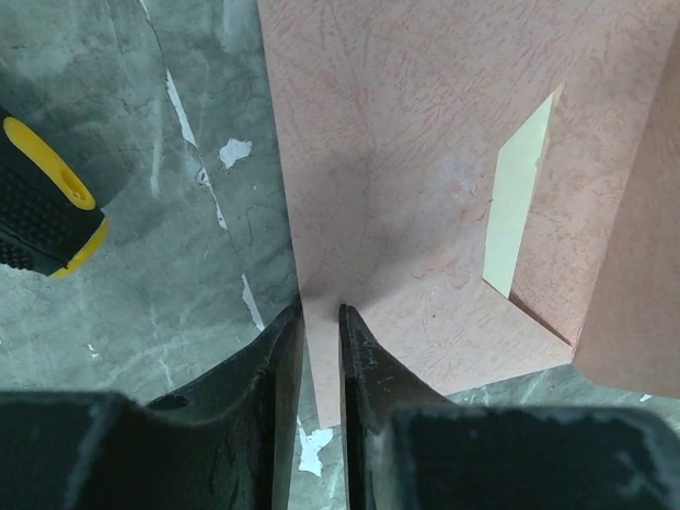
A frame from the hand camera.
### How far is pixel (287, 174) from pixel (559, 80)? I need it in meters.
0.077m.

### how far is it the thin pale strip at (517, 199) to pixel (312, 398)
I need it in meters.
0.101m.

### I'm checking: the thin pale strip at (517, 199) further than 0.2m from the camera? (yes/no)
No.

### How far off is pixel (537, 81) from whoever took this picture? I need it in meters.
0.125m.

### Of the two, pixel (312, 398) and pixel (125, 405), which one is farther back?
Pixel (312, 398).

### Can you estimate how far pixel (537, 81) is from pixel (125, 405)? I need it in meters.
0.127m.

